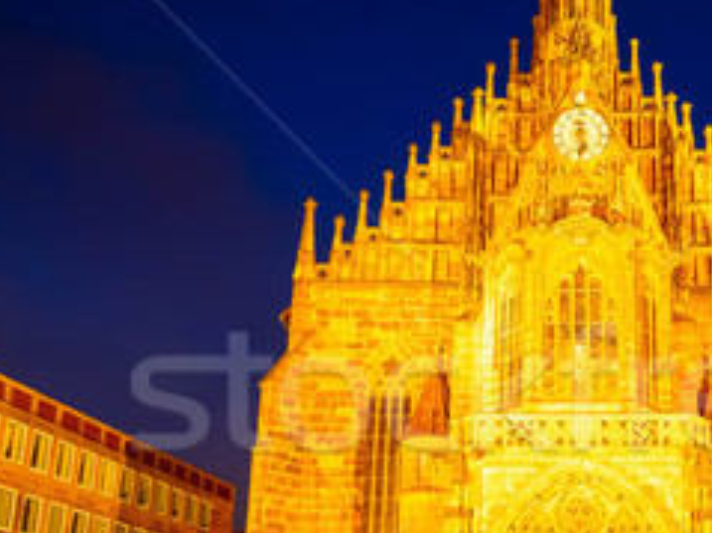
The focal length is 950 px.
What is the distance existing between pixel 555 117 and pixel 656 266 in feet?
22.3

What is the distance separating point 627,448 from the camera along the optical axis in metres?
26.7

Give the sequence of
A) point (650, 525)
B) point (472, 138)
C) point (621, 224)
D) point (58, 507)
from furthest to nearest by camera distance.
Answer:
point (58, 507) > point (472, 138) > point (621, 224) > point (650, 525)

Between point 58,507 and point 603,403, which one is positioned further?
point 58,507

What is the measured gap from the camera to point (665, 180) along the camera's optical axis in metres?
35.1

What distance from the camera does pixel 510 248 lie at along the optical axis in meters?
31.7

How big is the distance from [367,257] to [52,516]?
76.7 feet

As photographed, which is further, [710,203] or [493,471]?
[710,203]

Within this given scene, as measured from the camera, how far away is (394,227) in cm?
3590

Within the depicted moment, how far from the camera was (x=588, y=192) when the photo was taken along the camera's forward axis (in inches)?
1256

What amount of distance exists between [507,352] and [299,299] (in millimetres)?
8426

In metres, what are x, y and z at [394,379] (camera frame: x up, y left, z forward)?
(-4.05, -1.46, 34.20)

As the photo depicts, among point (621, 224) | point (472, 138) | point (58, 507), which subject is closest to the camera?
point (621, 224)

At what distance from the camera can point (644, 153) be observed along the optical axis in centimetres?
3560

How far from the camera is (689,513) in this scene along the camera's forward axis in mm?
25968

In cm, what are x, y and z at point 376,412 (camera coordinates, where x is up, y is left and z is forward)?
(-521, -81, 3408)

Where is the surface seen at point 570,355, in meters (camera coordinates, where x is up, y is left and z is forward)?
(-2.84, -6.95, 30.07)

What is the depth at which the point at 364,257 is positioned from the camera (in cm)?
3565

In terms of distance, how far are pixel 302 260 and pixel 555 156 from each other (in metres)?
9.82

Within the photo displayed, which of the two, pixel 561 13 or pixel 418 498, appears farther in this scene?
pixel 561 13

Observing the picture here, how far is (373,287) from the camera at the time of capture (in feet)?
116

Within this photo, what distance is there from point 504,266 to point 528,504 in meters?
8.59

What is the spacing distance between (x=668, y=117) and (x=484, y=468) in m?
16.9
